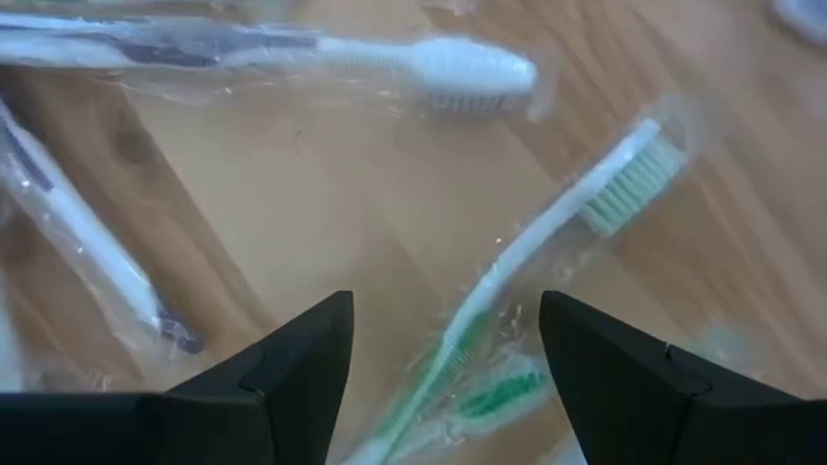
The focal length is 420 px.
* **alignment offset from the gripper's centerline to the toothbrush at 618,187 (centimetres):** right 4.3 / up 3.0
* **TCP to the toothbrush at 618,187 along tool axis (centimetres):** 1.1
